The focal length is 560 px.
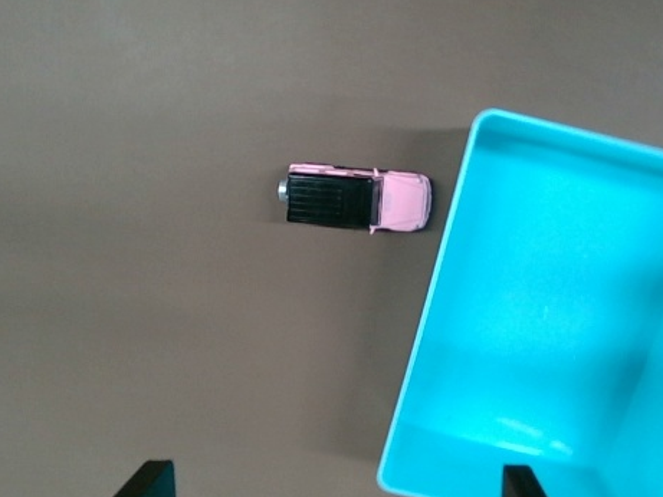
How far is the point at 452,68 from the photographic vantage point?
18.83 inches

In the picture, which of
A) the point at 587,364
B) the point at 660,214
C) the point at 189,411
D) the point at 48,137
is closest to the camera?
the point at 660,214

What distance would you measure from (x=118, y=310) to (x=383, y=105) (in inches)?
12.91

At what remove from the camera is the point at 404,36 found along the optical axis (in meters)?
0.479

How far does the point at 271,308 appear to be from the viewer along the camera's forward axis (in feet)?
1.792

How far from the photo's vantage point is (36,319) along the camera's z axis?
1.922 ft

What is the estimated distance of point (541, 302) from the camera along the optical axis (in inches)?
19.81

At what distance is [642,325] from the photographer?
0.491m

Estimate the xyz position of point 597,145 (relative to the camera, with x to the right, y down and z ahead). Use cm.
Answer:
(19.6, -7.6, 39.7)

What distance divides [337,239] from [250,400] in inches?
7.51

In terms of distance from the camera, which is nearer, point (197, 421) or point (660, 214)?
point (660, 214)

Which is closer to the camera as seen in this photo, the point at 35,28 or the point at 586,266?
the point at 586,266

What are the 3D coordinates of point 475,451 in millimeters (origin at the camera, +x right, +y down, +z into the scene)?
(141, 199, 525)

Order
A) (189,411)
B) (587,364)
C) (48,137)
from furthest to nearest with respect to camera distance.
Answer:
(189,411) > (48,137) > (587,364)

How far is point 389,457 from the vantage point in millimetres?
490

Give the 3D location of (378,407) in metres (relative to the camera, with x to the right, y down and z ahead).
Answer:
(0.048, 0.160, 0.550)

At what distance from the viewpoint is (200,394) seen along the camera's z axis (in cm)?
57.6

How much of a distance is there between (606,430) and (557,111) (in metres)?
0.310

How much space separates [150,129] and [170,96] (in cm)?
3.6

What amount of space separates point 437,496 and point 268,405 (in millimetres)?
195

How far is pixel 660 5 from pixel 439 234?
0.866ft

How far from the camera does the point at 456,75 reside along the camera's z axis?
47.9cm

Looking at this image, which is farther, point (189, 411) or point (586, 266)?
point (189, 411)
